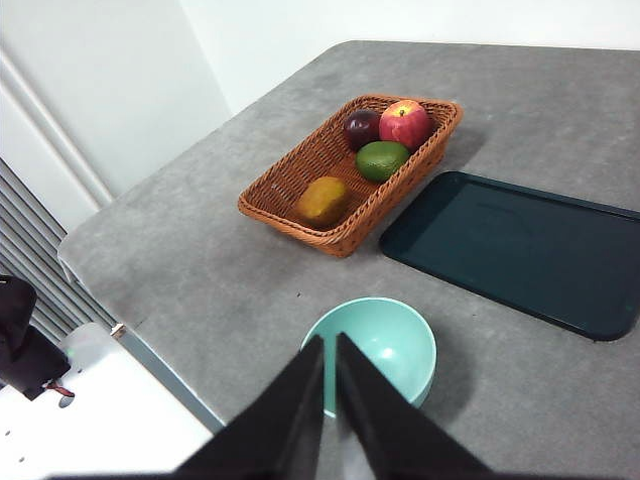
Q1. How far off is the red apple located at (405, 122) from whoever took this picture? Roughly is fine.
A1. 597 millimetres

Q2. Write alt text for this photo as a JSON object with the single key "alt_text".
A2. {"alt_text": "A gray table with a woven basket of fruit, a dark tray and a light teal bowl, seen from above a robot gripper."}

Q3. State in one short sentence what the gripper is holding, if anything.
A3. The gripper isn't holding anything.

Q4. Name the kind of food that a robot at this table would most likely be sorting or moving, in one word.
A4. Fruit

Q5. How far does the green fruit located at (382, 159) lie from the point of view of this shot? Roughly is fine.
A5. 584 millimetres

